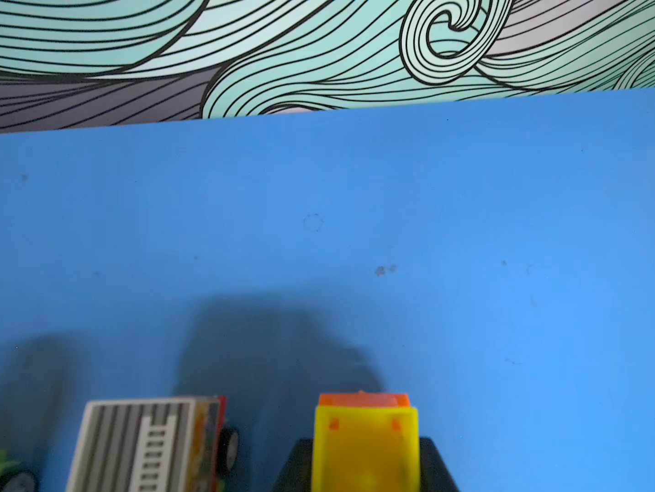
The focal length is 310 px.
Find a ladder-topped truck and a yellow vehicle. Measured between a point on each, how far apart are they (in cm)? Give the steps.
Ladder-topped truck: pixel (139, 470), depth ≈ 7.3 cm
Yellow vehicle: pixel (364, 479), depth ≈ 7.7 cm
Offset across the image ≈ 5.3 cm
Depth offset = 7.7 - 7.3 = 0.4 cm
Straight-line distance = sqrt(offset across the image^2 + depth offset^2) = sqrt(5.3^2 + 0.4^2) = 5.3 cm
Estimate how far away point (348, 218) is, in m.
0.14
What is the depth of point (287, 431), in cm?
11.1
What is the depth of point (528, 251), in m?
0.15
